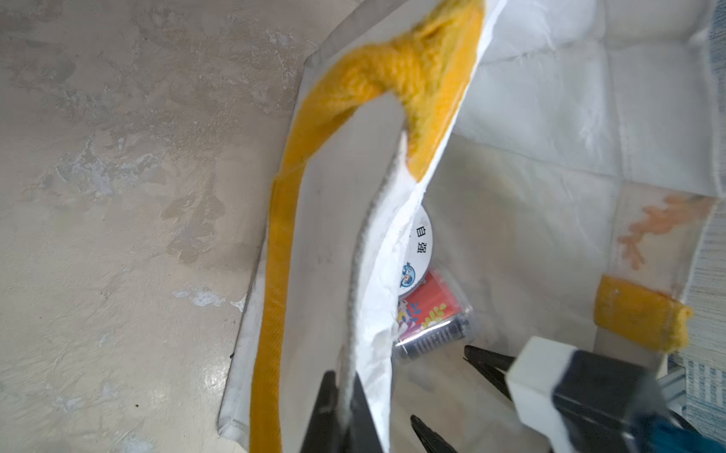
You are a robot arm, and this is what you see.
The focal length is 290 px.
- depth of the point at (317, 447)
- 2.6 inches
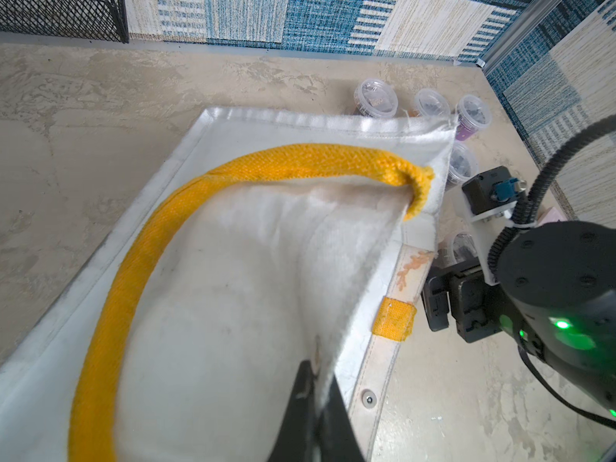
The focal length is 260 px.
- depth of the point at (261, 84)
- 16.3 inches
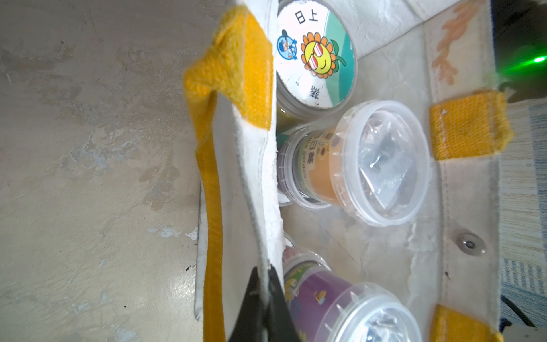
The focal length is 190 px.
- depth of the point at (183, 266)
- 10.2 inches
